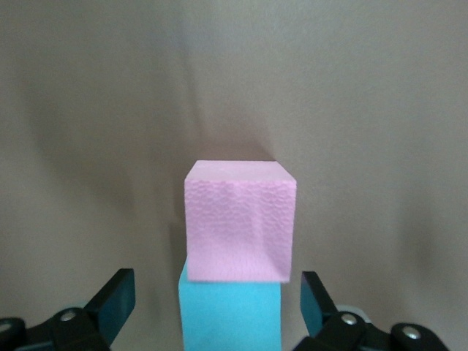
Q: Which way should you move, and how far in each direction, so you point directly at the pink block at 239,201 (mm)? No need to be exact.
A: 12 right and 52 up
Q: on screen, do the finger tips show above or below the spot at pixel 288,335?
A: above
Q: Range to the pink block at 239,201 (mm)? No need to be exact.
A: 146
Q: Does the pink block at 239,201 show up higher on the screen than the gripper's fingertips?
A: yes
